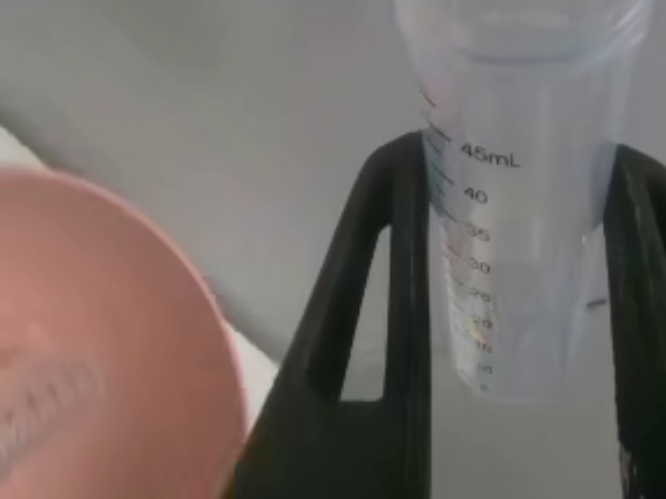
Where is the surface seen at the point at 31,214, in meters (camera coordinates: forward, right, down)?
(0.257, -0.094, -0.012)

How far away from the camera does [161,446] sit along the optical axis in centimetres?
28.0

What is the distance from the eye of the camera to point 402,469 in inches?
3.00

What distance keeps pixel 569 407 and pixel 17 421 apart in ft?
1.01

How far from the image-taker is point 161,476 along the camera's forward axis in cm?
27.5

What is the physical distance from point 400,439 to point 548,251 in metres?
0.05

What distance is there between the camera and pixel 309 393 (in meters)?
0.09

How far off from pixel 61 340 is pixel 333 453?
0.732ft

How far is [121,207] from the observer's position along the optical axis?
0.865 feet

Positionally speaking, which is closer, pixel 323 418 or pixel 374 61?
pixel 323 418

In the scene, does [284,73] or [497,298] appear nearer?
[497,298]

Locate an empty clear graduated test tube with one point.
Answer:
(516,124)

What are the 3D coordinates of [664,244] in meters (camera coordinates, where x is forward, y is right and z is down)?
(0.097, 0.045, 0.000)

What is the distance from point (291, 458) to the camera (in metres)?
0.08

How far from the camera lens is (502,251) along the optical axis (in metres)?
0.12

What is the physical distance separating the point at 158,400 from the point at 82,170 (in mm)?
122

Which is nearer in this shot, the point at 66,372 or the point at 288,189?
the point at 66,372

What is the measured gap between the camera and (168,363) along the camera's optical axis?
285 millimetres
